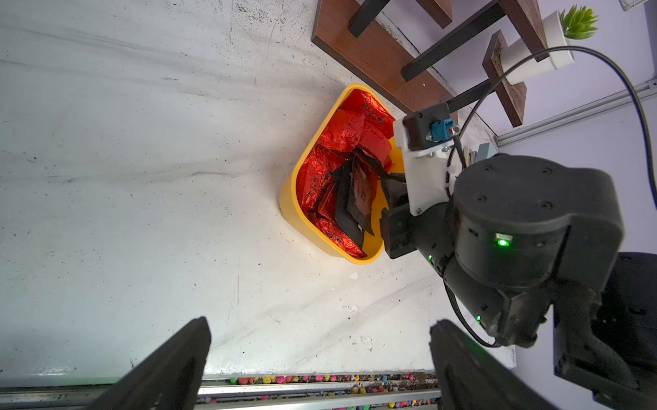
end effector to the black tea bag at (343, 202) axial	20.2 cm
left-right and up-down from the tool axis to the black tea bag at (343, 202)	2.7 cm to the right / 4.6 cm down
